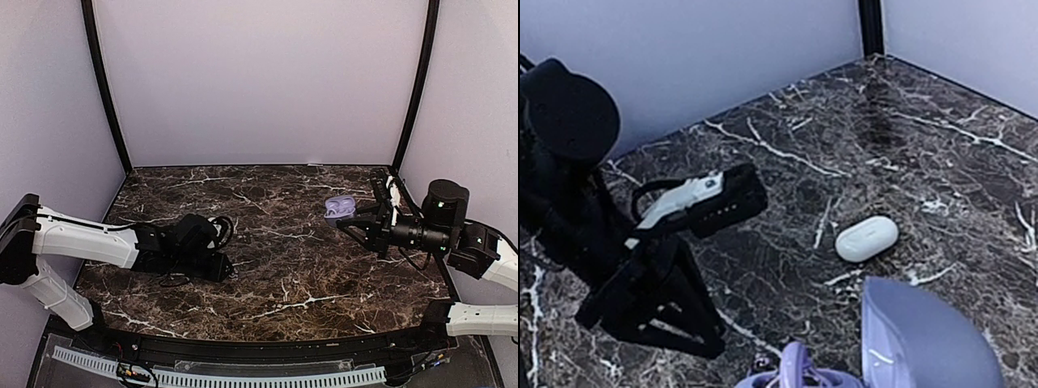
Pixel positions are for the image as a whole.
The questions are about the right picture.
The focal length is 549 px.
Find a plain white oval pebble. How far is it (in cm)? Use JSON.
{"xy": [867, 240], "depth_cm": 53.5}
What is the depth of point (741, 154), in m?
0.743
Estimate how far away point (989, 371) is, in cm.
7.5
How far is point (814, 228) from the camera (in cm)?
59.1
